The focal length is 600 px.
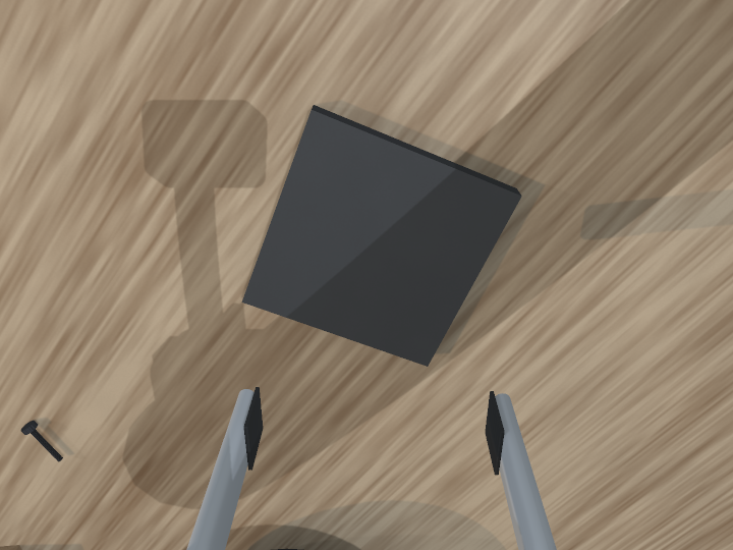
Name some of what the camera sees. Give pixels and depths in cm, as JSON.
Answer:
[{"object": "bolt", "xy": [41, 439], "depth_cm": 29.8}, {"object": "tile", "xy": [377, 238], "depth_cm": 24.3}]

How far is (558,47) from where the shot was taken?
21.8cm

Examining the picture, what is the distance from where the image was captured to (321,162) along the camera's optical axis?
8.99 inches

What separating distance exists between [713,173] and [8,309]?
30.7 centimetres

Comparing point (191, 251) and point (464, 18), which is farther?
point (191, 251)

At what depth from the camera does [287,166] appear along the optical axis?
23.9 centimetres

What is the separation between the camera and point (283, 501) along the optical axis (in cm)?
32.2

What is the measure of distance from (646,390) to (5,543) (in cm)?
35.6

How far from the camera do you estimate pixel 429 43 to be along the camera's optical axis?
0.715ft

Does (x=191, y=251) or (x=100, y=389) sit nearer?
(x=191, y=251)

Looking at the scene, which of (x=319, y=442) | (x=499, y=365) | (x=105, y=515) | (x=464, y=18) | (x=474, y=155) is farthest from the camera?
(x=105, y=515)

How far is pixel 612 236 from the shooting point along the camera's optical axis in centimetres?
25.2

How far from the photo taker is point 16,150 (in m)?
0.236

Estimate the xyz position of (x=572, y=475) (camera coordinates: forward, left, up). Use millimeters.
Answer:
(313, -108, -105)

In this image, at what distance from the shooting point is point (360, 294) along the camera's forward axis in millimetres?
254

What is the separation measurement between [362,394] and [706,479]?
18.8 cm

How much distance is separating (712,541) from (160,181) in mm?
347

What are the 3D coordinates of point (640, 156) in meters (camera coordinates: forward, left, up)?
(0.236, -0.108, 0.047)
